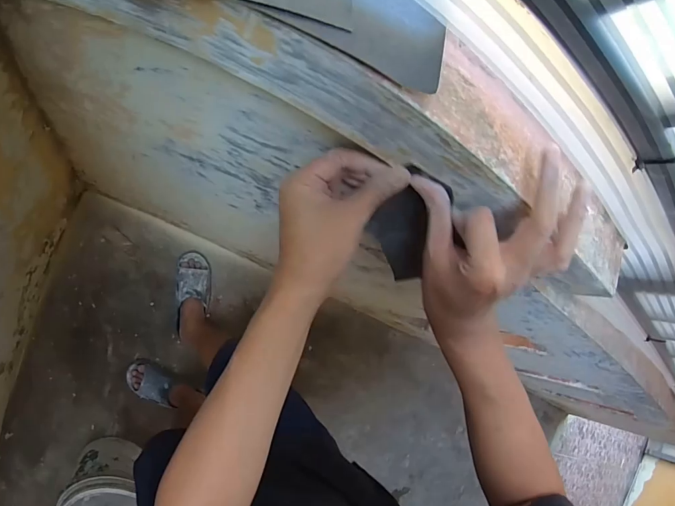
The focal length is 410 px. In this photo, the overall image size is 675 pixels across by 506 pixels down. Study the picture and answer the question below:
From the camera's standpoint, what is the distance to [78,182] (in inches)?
36.90

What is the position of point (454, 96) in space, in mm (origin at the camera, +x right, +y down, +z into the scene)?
(79, -103, 252)

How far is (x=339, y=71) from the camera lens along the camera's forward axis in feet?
0.74

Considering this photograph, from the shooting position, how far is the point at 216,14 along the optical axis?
201 mm

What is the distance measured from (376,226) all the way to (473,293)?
154mm

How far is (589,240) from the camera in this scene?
0.33 metres

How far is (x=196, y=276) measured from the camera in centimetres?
119.5

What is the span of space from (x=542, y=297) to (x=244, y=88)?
0.45 metres

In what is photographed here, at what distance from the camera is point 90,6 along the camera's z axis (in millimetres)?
202

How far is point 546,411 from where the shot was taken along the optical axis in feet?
7.35

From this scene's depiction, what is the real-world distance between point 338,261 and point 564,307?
0.40m

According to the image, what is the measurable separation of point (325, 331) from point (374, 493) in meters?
1.06

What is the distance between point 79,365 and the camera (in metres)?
1.06

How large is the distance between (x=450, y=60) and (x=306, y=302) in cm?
20.6

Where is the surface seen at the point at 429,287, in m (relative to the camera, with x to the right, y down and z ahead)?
(0.074, 0.027, 0.326)

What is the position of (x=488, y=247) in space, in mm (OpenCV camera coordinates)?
(107, -6, 280)

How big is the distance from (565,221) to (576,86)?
0.09 meters

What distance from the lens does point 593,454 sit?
2.86 m
